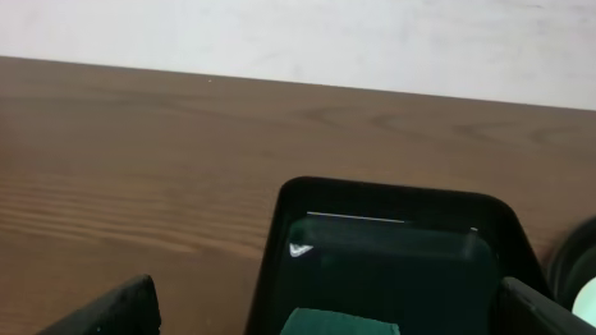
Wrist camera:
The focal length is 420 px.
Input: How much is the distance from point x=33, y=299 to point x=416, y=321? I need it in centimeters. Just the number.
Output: 25.6
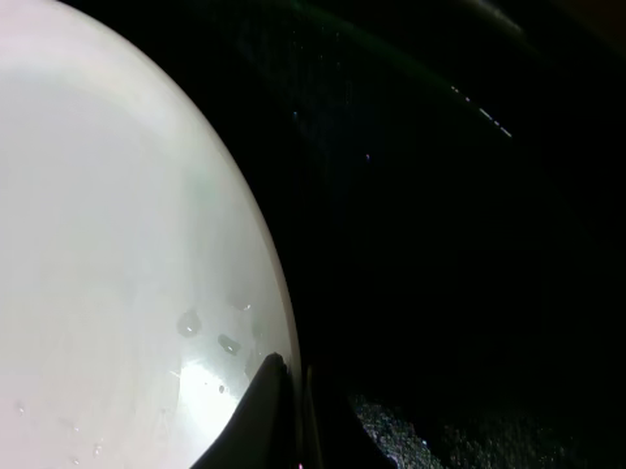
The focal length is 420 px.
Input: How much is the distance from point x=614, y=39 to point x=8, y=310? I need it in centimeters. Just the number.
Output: 16.8
